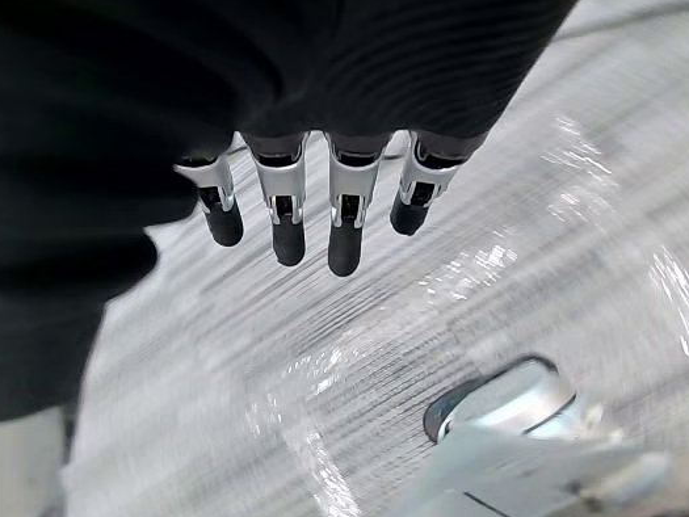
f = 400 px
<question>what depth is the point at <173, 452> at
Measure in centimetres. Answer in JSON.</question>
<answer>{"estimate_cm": 65.8}</answer>
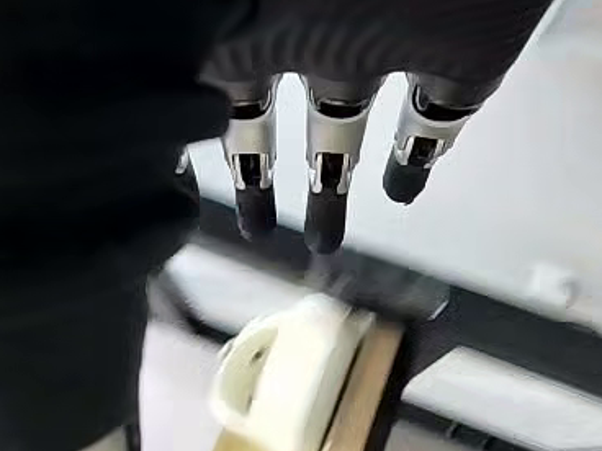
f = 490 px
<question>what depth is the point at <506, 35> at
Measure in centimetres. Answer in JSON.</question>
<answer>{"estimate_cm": 7.3}</answer>
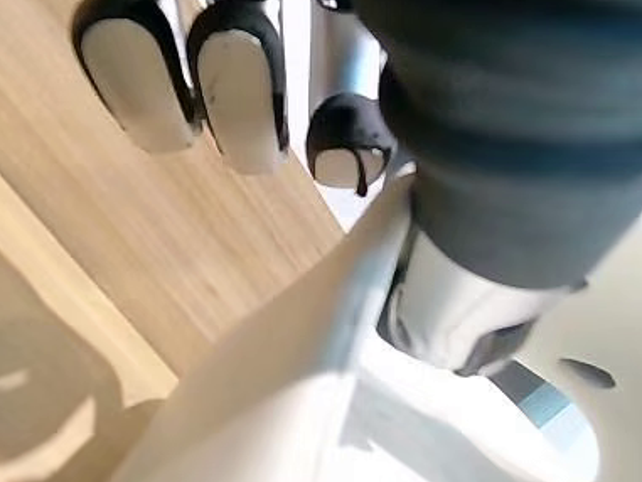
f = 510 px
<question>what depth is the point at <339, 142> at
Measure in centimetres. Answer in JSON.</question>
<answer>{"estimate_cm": 9.8}</answer>
